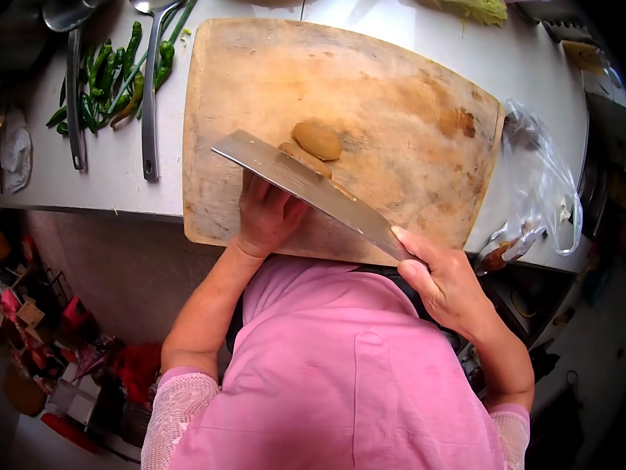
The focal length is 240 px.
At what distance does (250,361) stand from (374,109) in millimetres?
306

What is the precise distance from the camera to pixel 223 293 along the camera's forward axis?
0.28 m

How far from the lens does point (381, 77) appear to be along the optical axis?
0.780 feet

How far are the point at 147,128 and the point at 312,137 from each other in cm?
22.0

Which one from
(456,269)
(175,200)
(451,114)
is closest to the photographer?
(456,269)

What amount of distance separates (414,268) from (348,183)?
0.15 m

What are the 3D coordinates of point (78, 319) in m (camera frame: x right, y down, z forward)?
(-1.935, 0.690, 1.186)

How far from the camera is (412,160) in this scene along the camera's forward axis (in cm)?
28.9

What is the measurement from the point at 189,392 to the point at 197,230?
0.21 m

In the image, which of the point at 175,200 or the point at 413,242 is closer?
the point at 413,242

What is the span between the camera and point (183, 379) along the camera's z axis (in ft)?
0.66

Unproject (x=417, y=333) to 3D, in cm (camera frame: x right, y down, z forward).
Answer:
(11.0, 9.9, 21.9)

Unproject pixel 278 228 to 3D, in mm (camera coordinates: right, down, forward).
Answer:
(-36, -7, 250)

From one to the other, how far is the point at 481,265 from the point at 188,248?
1.30m

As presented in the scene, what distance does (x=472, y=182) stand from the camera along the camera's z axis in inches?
12.31

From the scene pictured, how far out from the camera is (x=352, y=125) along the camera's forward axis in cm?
26.4

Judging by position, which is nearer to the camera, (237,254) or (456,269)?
(456,269)

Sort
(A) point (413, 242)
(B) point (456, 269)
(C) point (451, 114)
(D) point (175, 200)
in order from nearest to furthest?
(B) point (456, 269) → (A) point (413, 242) → (C) point (451, 114) → (D) point (175, 200)

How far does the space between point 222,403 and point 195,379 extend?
7.5cm

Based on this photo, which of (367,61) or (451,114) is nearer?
(367,61)

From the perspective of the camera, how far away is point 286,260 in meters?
0.42

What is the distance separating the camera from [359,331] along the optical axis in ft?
0.72

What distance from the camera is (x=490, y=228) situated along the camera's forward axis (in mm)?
403
